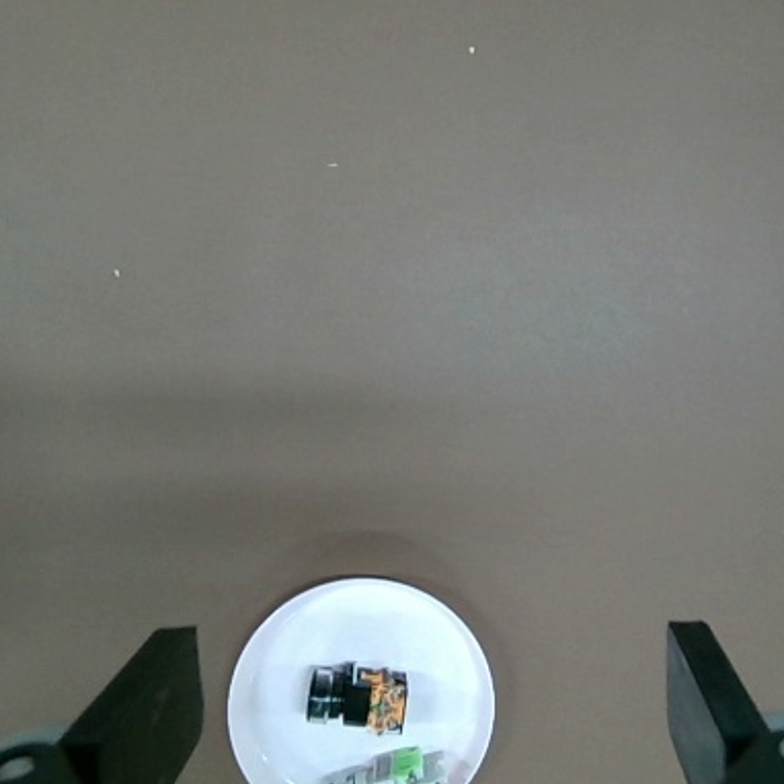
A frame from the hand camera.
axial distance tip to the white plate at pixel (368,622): 14.9 in
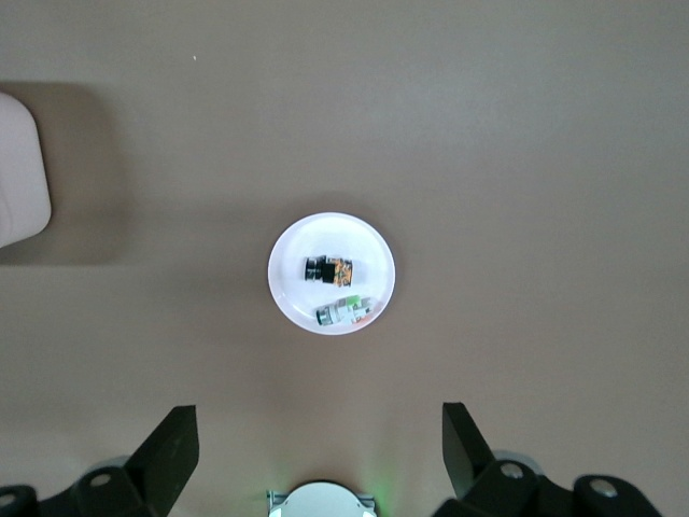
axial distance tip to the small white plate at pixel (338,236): 17.5 in
